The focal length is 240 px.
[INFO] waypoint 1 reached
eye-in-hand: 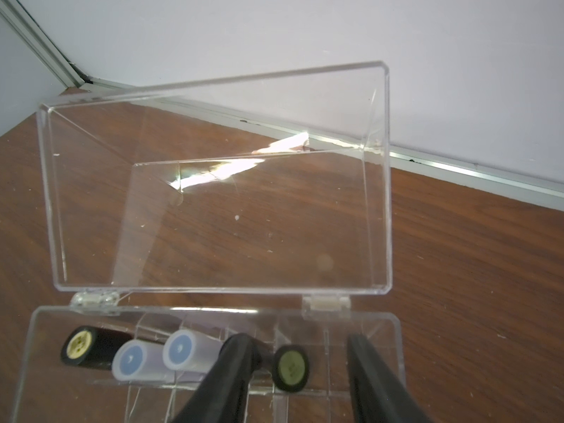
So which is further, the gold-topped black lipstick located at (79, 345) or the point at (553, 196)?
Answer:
the point at (553, 196)
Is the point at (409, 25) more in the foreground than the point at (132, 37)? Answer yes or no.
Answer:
yes
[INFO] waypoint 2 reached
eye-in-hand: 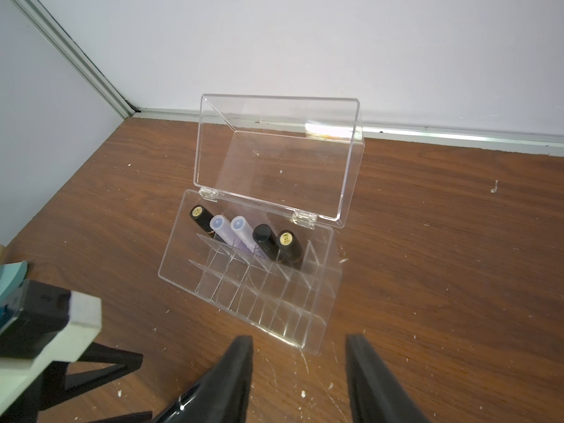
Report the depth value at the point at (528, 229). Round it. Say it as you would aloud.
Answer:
twenty-five centimetres
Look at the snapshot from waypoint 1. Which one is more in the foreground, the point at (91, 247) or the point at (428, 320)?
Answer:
the point at (428, 320)
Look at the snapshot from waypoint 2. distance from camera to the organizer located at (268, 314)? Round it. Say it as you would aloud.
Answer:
twenty-eight centimetres
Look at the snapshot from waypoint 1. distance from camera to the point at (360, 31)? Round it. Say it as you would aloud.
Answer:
twenty-two centimetres
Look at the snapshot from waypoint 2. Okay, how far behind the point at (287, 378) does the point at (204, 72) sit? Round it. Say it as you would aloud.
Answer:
twenty-two centimetres
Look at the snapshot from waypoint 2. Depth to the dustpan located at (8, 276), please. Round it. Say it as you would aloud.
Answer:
forty-three centimetres
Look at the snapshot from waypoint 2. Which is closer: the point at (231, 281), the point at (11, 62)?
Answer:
the point at (231, 281)
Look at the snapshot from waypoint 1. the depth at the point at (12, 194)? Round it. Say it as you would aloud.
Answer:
thirty-four centimetres
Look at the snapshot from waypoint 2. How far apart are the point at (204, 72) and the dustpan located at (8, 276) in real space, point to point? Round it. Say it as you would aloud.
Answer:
fifty centimetres
